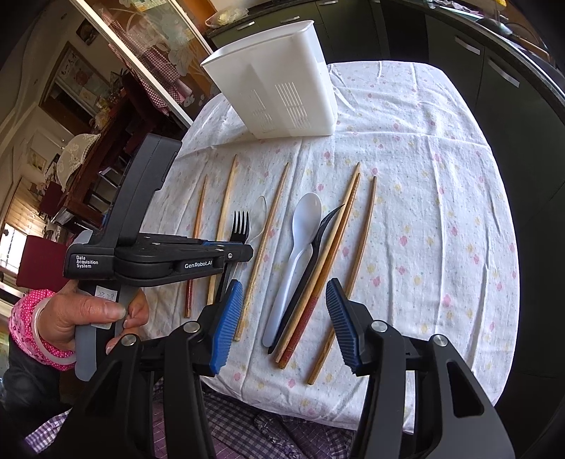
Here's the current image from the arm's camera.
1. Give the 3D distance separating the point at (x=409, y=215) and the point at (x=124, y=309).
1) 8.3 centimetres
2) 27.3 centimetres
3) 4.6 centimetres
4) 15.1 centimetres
2
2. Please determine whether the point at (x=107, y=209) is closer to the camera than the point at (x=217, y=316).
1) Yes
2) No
2
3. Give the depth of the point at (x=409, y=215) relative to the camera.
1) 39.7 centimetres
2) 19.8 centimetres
2
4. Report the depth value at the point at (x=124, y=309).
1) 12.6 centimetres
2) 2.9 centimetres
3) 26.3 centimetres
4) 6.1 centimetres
1
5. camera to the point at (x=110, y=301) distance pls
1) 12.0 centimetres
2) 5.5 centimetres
1
